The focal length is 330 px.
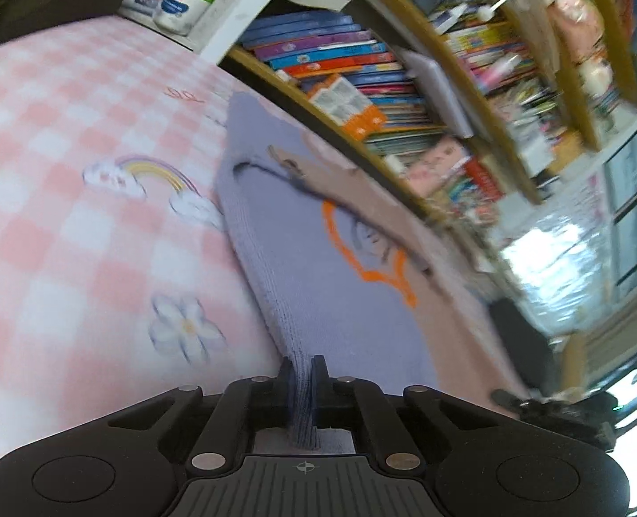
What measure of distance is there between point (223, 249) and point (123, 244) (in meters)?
0.07

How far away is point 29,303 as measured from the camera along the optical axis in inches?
3.70

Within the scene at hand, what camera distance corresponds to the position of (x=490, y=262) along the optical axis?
2.433 feet

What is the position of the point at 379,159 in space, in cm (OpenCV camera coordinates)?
(13.7, -22.4, 71.3)

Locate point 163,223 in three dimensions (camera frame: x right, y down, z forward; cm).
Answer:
(-9.1, -2.2, 17.9)

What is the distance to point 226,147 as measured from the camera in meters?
0.30

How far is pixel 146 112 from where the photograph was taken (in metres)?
0.24

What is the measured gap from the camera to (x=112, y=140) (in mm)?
189

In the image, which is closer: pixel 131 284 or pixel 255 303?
pixel 131 284

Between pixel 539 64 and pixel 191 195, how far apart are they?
2.901ft

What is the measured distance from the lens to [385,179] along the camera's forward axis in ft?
2.54

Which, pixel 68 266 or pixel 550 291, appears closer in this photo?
pixel 68 266

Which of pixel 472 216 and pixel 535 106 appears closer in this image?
pixel 535 106

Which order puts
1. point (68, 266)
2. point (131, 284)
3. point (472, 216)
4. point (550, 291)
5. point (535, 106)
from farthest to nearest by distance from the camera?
point (550, 291) → point (472, 216) → point (535, 106) → point (131, 284) → point (68, 266)

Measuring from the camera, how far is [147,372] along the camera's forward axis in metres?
0.12

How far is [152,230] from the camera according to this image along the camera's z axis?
0.17 metres

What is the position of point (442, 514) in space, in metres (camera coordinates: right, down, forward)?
(0.022, 0.043, 0.041)

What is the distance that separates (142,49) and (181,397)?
45.3 cm

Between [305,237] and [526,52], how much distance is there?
0.81m

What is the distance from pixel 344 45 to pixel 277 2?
16.5cm

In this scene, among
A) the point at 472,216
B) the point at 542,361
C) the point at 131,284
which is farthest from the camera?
the point at 472,216

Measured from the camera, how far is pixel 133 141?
0.678 ft

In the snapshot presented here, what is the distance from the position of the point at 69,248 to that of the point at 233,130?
260 millimetres
